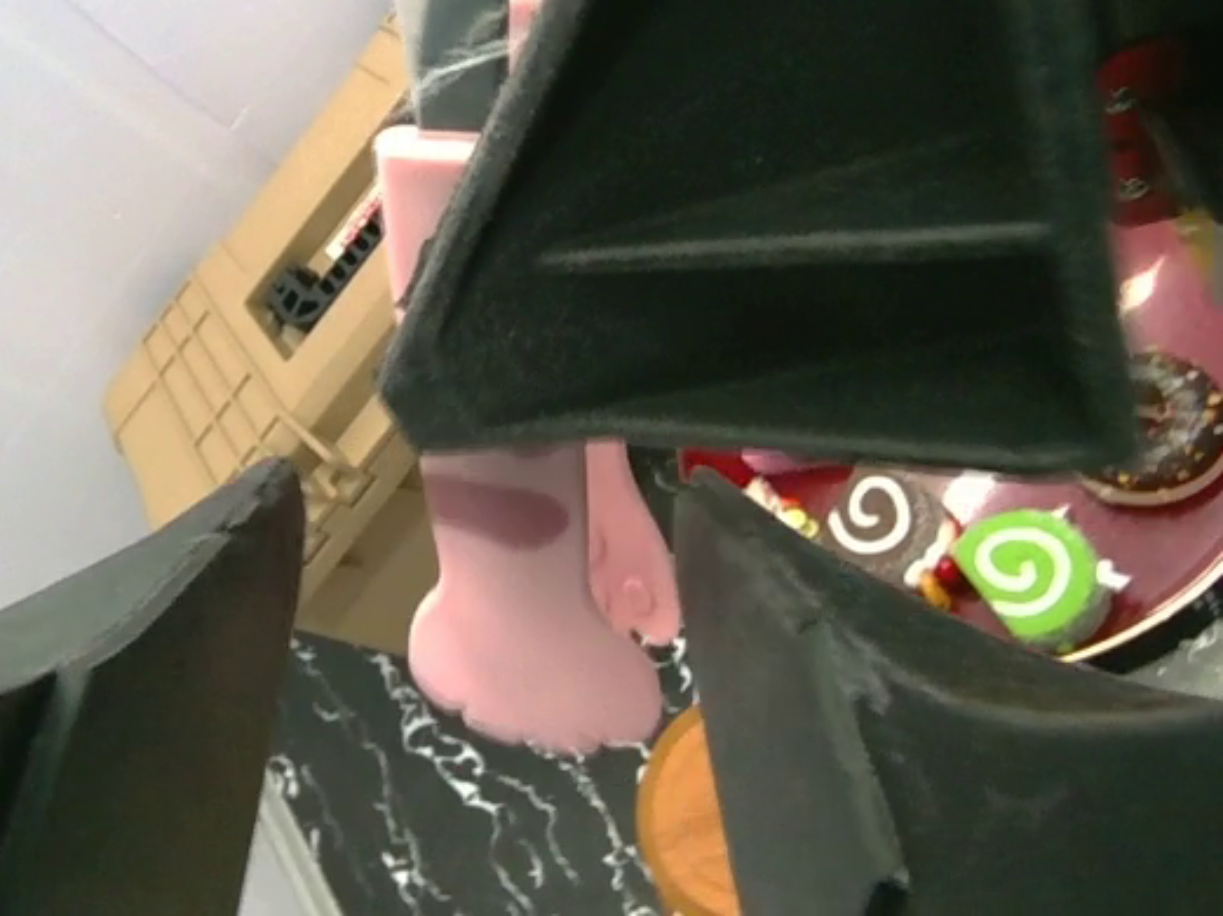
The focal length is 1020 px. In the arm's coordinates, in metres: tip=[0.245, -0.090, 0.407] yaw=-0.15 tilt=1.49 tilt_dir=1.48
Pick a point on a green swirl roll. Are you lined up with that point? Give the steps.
Green swirl roll: at (1026, 557)
Where the gripper would land, going straight down: (1076, 834)
Offset right in the picture ~ 0.018 m (measured in the arm's xy plane; from this camera angle, the point appears left of the landing spot)
Offset up in the picture ~ 0.104 m
Picture right, in the arm's axes = (cos(yaw), sin(yaw)) = (cos(-0.15), sin(-0.15)) = (0.989, -0.149)
Picture up, in the arm's axes = (-sin(yaw), cos(yaw)) = (0.149, 0.989)
Move = offset right * picture right + offset up * picture up = 0.018 * (0.989, -0.149) + 0.104 * (0.149, 0.989) = (0.033, 0.100) m
Target = tip + move = (0.245, -0.090) + (0.033, 0.100) = (0.278, 0.010) m
Distance to move = sqrt(0.033**2 + 0.100**2) = 0.105 m
Lined up (within 0.02 m)? 0.105 >= 0.02, so no
